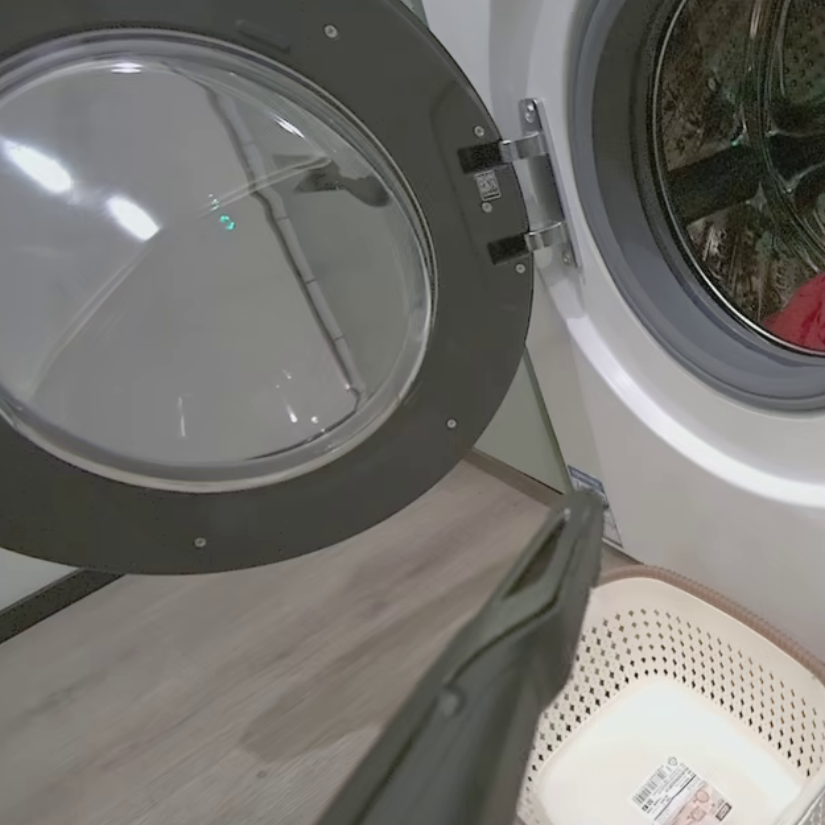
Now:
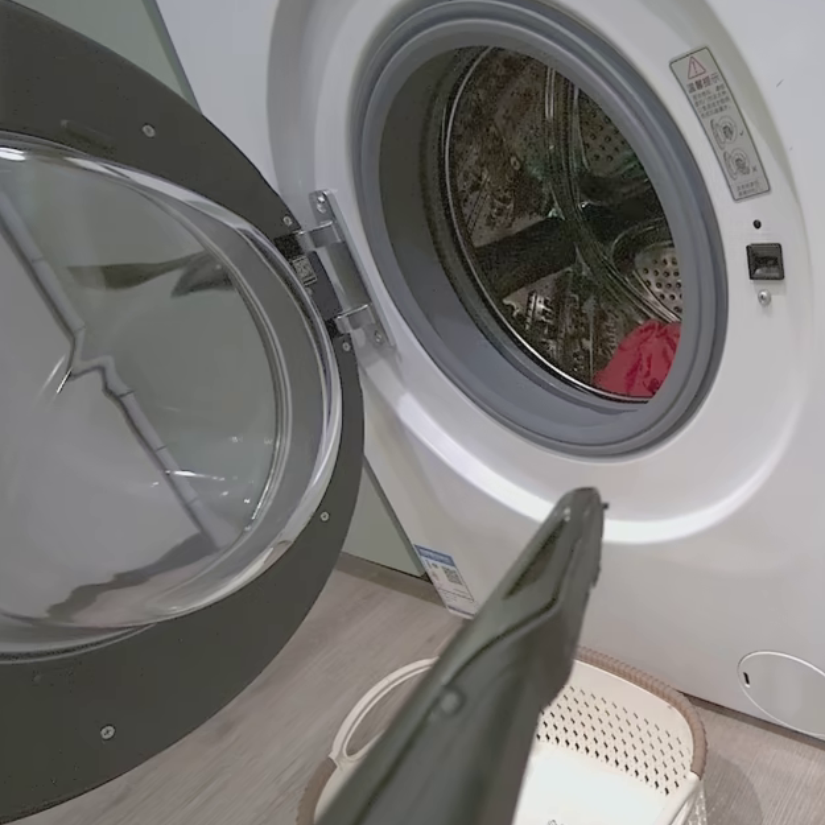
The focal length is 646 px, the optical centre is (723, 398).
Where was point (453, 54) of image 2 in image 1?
out of view
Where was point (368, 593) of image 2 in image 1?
[515, 501]
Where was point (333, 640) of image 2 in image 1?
[477, 538]
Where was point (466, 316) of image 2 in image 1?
[653, 244]
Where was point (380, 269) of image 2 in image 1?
[578, 188]
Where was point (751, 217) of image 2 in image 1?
out of view
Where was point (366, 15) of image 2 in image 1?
out of view
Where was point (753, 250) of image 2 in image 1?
out of view
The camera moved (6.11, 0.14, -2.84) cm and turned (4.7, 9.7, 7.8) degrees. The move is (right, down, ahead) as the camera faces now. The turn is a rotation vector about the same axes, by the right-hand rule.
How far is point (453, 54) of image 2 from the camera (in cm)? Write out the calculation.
Same point in image 1: out of view, so can't triangulate
Estimated depth ~ 41.2 cm
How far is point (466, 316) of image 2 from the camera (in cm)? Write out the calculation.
Same point in image 1: (653, 244)
Lens distortion: small
Corrected for the turn = (653, 244) rotated by (-4.7, -9.7, -7.8) degrees = (524, 313)
Parallax in x = 524 - 466 = 58 px
Pixels from centre = 524 - 723 = -199 px
Depth = (focal length * move right - pixels from centre * move ahead) / parallax = (646 * 6.11 - (-199) * (-2.84)) / 58 = (3947.06 - 565.16) / 58 = 3381.9 / 58 = 58.3 cm
